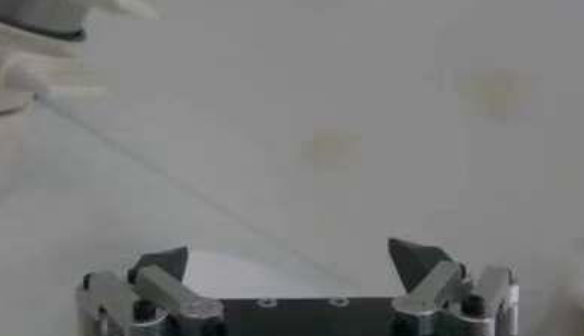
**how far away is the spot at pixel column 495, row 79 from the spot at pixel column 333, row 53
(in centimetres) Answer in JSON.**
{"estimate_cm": 21.2}

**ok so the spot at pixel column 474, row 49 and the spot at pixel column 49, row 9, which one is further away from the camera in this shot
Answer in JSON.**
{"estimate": "spot at pixel column 474, row 49"}

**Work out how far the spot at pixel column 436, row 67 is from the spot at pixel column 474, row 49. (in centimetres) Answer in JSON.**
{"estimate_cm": 5.3}

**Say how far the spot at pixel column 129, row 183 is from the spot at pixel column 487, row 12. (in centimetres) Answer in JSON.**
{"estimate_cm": 48.8}

